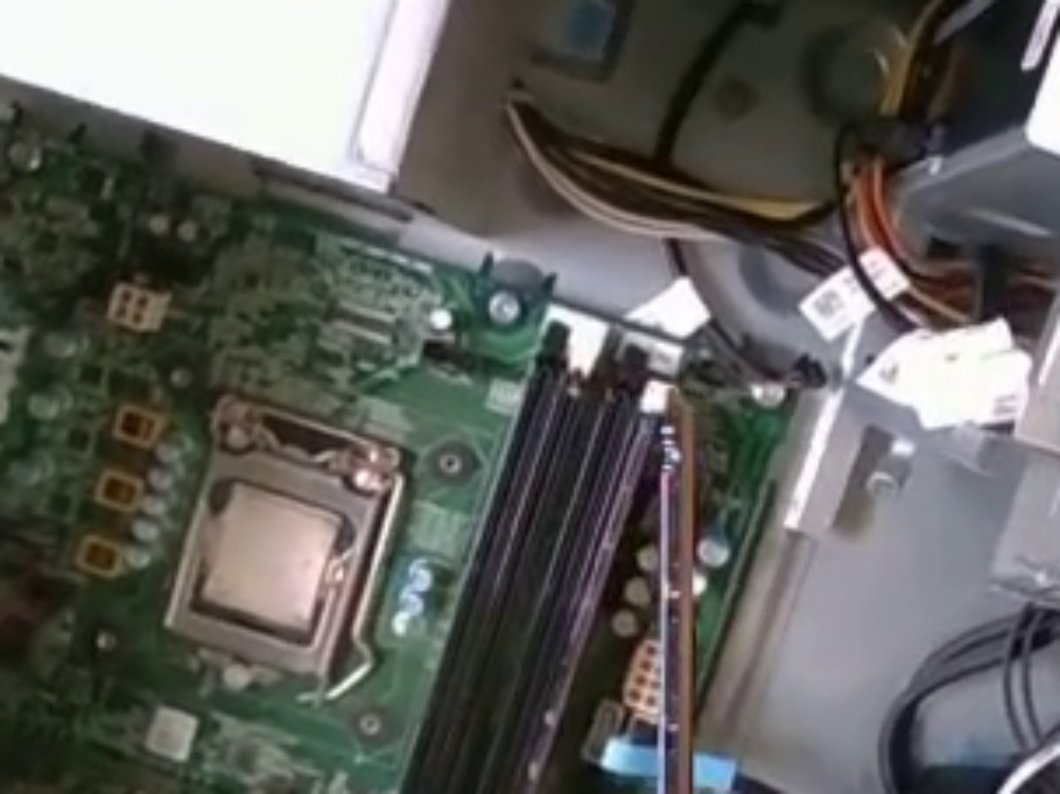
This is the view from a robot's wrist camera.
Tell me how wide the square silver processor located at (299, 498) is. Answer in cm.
Somewhere near 5.0 cm.
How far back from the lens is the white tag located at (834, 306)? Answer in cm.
Around 33.8 cm.
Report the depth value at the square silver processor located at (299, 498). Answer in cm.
36.5 cm.
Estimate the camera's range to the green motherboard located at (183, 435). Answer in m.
0.368 m or so.
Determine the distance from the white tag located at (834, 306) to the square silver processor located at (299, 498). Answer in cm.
14.7 cm or so.
